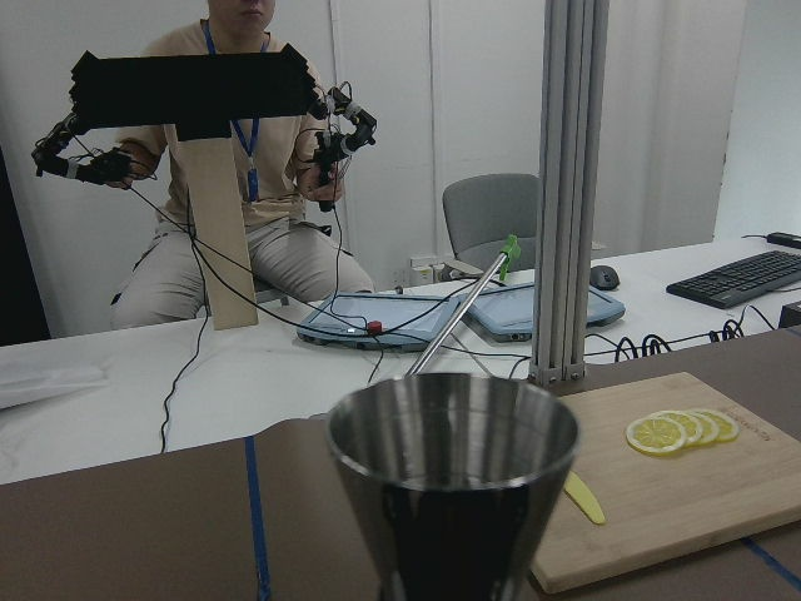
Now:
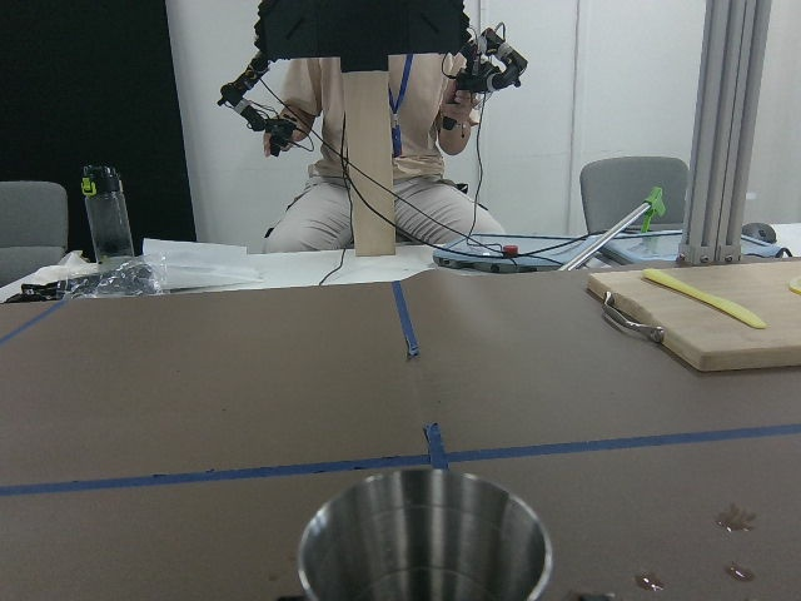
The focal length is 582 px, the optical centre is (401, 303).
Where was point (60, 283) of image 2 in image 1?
out of view
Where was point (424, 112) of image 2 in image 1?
[278, 153]
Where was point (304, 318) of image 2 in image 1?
[143, 529]
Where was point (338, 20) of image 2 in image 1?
[168, 87]
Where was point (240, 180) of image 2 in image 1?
[82, 210]
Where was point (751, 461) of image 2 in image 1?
out of view
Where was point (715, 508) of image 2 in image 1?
out of view
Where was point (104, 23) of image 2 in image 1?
out of view
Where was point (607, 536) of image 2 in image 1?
out of view
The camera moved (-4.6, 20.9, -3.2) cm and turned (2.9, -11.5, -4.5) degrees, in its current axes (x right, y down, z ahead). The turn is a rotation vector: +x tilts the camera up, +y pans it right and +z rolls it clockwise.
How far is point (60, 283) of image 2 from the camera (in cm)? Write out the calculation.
Match in image 1: out of view, so can't triangulate
Depth by eye ≈ 97.3 cm
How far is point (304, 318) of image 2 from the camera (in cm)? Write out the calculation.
Match in image 1: (143, 529)
Lens distortion: small
Without the rotation = (143, 529) rotated by (-2.9, 11.5, 4.5) degrees = (253, 531)
Disparity in y = 531 − 318 = 213 px
Pixels from centre = 531 − 303 = 228 px
Depth = (focal length × move down − pixels from centre × move ahead) ÷ disparity = (582 × 20.9 − 228 × (-3.2)) ÷ 213 = (12163.8 − (-729.6)) ÷ 213 = 12893.4 ÷ 213 = 60.5 cm
